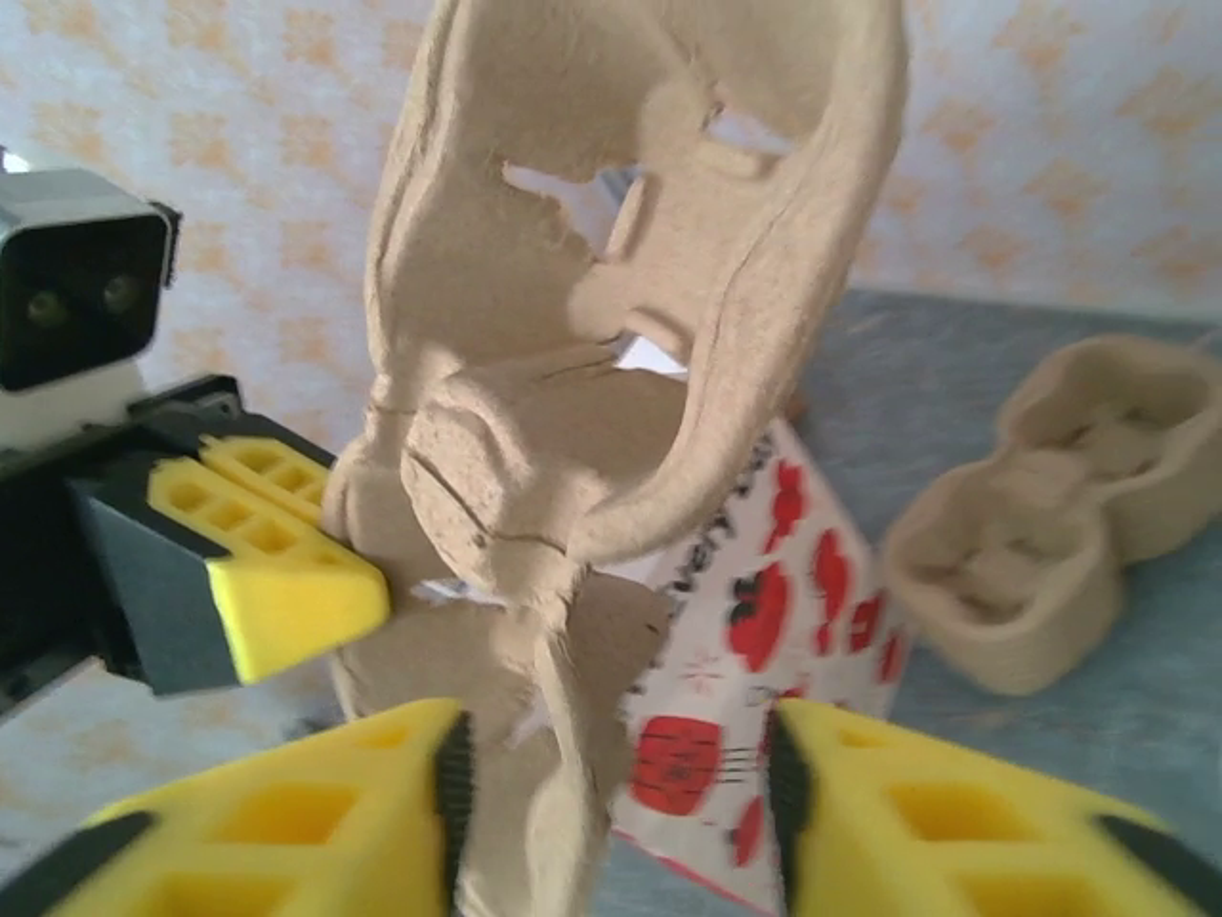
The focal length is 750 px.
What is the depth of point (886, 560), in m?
0.444
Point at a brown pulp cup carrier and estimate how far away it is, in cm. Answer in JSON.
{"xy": [1100, 478], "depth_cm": 43.1}
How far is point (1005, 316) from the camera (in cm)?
65.0
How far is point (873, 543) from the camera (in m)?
0.585
